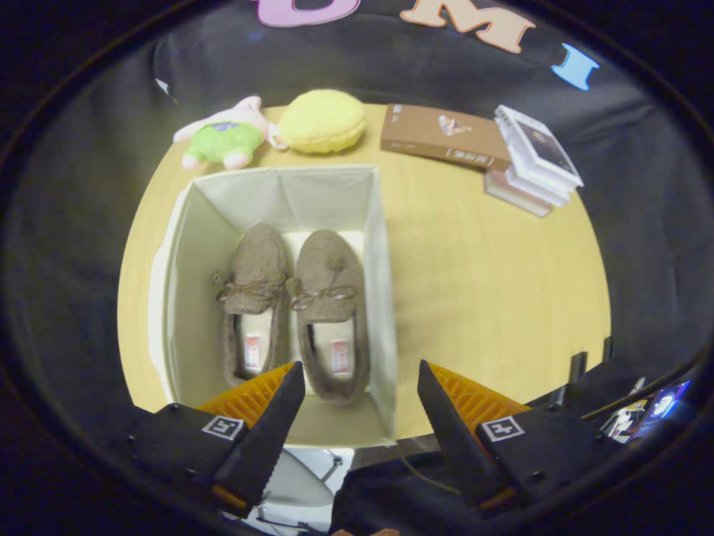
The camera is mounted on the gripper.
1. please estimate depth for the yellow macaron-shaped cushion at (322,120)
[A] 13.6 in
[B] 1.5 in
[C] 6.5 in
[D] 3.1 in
[A]
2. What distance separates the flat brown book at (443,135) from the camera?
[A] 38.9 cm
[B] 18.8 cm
[A]
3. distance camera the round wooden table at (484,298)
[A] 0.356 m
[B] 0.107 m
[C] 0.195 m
[A]
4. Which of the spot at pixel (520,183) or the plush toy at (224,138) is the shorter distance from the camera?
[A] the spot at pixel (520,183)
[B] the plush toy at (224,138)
[B]
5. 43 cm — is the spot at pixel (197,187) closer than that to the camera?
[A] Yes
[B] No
[A]
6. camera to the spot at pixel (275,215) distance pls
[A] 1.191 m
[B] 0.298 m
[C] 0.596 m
[B]
